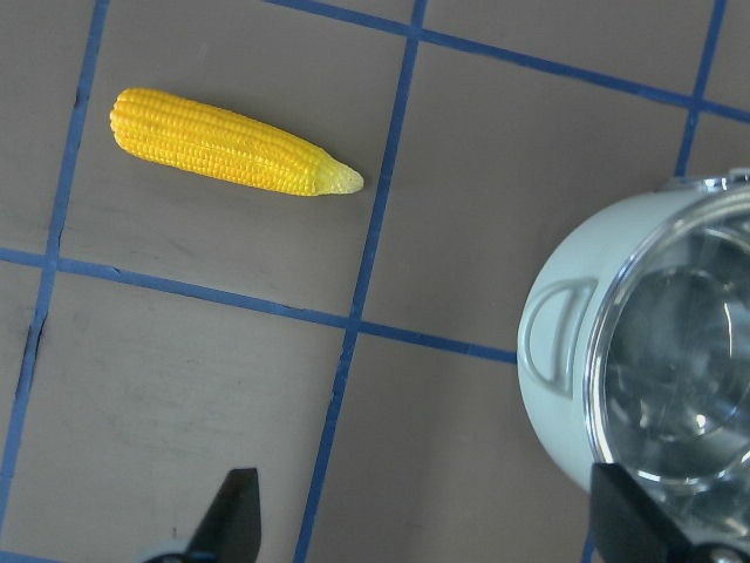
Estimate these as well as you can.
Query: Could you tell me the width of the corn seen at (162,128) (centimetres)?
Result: 4.5 centimetres
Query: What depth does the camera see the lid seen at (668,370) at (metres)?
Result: 0.422 metres
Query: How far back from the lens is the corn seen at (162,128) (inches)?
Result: 14.9 inches
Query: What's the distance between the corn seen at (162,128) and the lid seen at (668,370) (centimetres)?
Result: 41.8 centimetres
